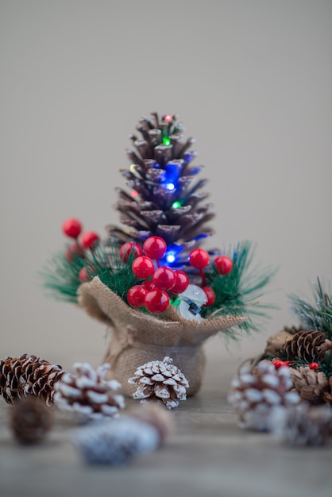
[request] Judge whether the large upright pine cone at x=160, y=189 lies more than 100cm away from the camera.
[reply] no
[request] Work out how far the evergreen sprig at x=94, y=267 is from the camera's viewpoint. Answer in cm.
[reply] 62
[request] Now determine: the burlap sack or the frosted pine cone at x=116, y=441, which is farther from the camera?
[reply] burlap sack
[request] What depth does the camera see pixel x=182, y=170 at in cm?
[reply] 66
[request] What's the distance from my viewpoint to pixel x=124, y=216 in cm?
[reply] 66
[request] From this vantage point, how far off is pixel x=218, y=306 in cm?
[reply] 64
